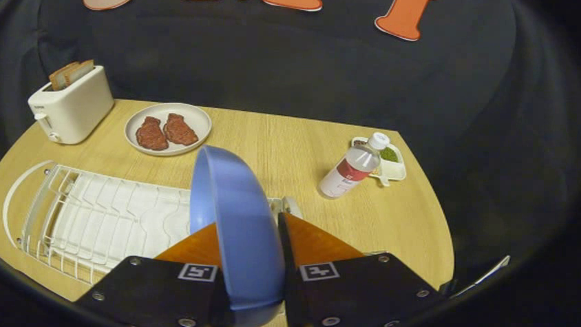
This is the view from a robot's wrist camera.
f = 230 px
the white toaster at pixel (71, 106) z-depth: 10.4 in
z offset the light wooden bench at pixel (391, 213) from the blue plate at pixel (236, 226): 14.1 in
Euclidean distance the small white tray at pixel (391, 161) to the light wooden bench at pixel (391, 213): 6.3 in
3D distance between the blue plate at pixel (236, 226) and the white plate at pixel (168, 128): 16.6 in
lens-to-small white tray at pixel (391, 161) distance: 21.5 in
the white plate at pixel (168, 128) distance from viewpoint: 16.8 in
